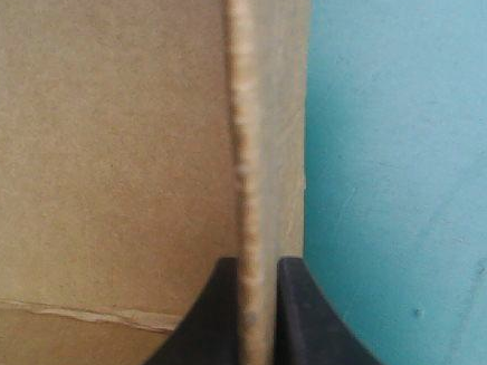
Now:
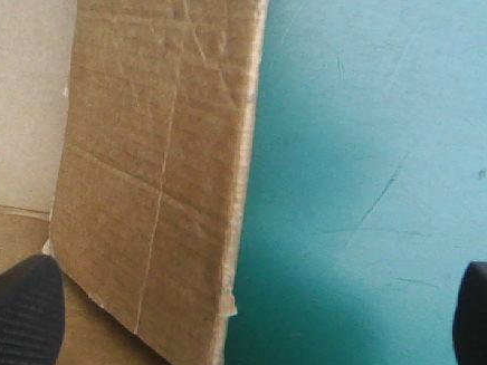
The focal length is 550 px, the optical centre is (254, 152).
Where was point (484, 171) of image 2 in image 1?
[420, 310]
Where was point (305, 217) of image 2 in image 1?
hidden
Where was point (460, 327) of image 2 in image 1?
on the gripper
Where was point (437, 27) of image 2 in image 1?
[367, 191]
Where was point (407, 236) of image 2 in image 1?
out of view
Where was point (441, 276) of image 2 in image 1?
out of view
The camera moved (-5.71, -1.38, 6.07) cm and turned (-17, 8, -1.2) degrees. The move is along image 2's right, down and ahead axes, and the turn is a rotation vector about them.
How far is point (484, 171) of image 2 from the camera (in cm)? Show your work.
Match in image 1: (420, 310)
Lens distortion: small
Corrected for the turn = (420, 310) rotated by (17, -8, 1.2) degrees = (332, 143)
Parallax in x = 332 - 484 = -152 px
Pixels from centre = 332 - 254 = 78 px
Depth = (focal length · move right - pixels from centre · move ahead) / parallax = (550 · (-5.71) - 78 · 6.07) / (-152) = (-3140.5 - 473.46) / (-152) = -3613.96 / (-152) = 23.8 cm
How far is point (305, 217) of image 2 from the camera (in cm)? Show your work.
Match in image 1: hidden, so can't triangulate
Depth ≈ 24.6 cm
